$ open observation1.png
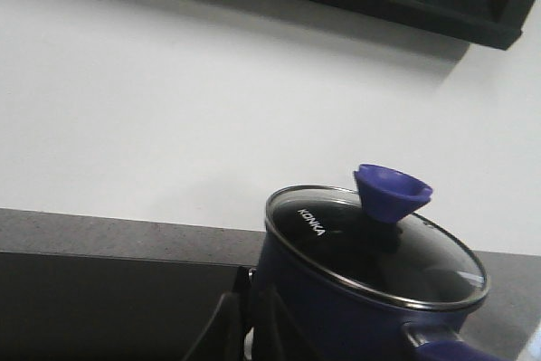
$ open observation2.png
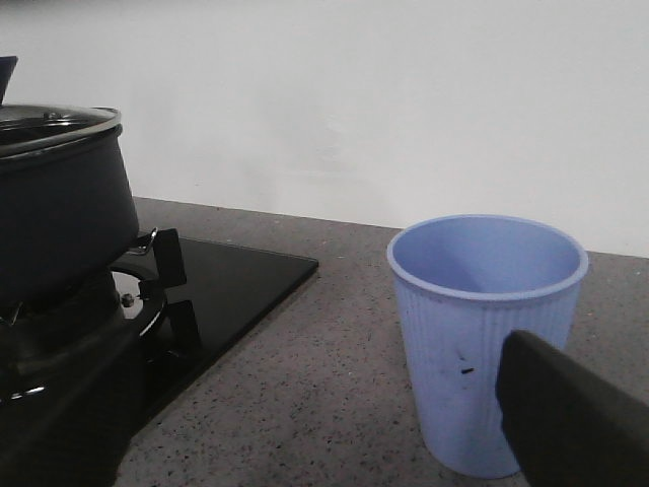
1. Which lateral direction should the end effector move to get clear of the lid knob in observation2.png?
Right.
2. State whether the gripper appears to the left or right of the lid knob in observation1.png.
Left.
